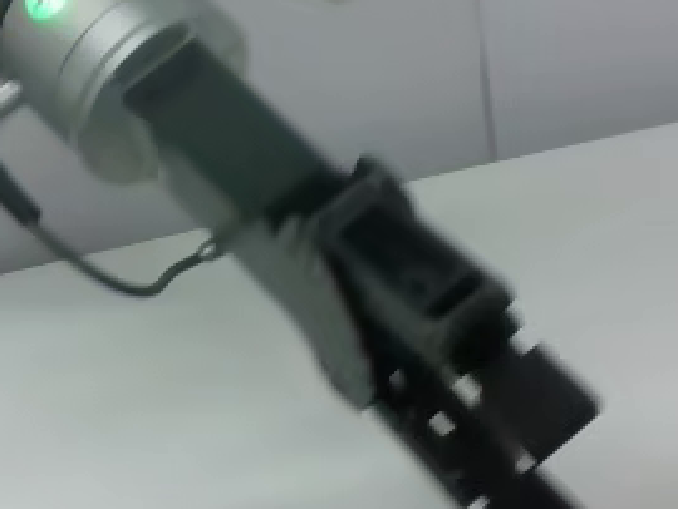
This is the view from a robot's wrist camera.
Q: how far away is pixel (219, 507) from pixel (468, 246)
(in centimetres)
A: 24.4 cm
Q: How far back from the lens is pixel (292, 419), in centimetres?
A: 62.0 cm
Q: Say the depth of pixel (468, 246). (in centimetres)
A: 76.0 cm
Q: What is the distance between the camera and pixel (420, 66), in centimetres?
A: 90.3 cm
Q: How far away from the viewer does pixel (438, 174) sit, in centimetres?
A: 93.2 cm
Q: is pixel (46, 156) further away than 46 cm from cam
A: yes
